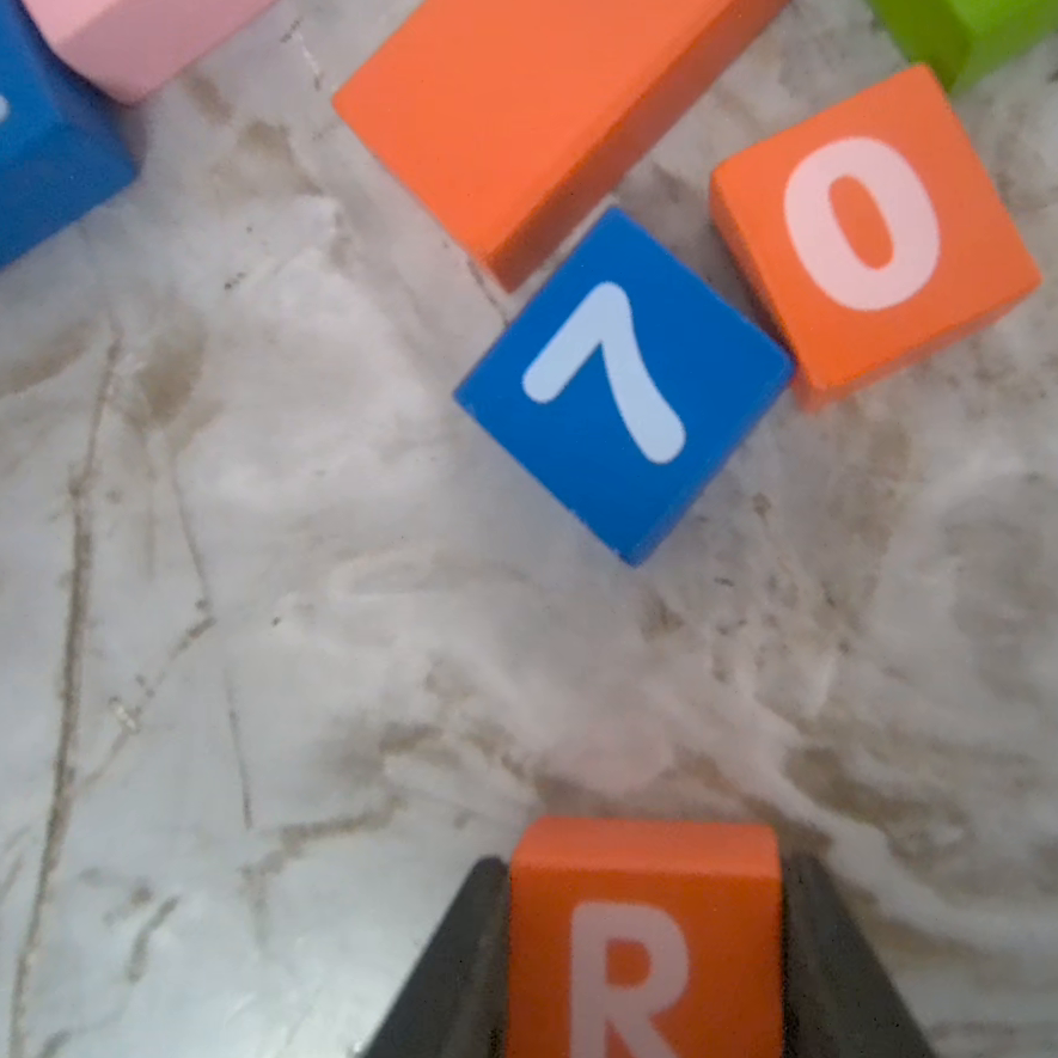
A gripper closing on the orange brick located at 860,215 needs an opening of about 3.0 cm.
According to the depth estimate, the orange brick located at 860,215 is 9.4 cm from the camera.
